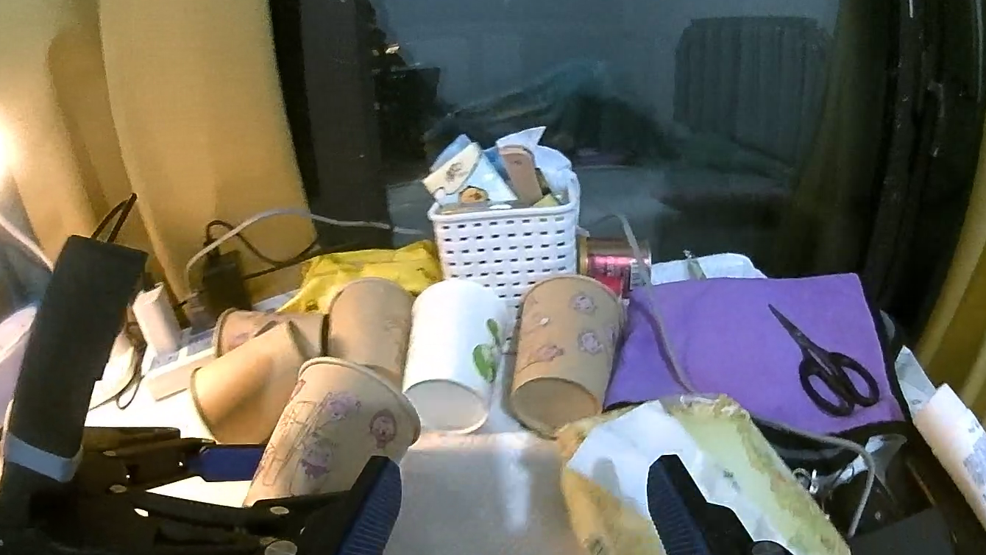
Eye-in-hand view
**Please estimate the real-world length of the brown paper cup at [572, 320], taking its longest visible dimension. Roughly is fine.**
That's around 4 inches.

**the brown paper cup at [572, 320], width
Roughly is fine.**
Approximately 2 inches.

**What's the distance to the brown paper cup at [572, 320] from the camera position? Roughly is fine.**
Somewhere near 11 inches.

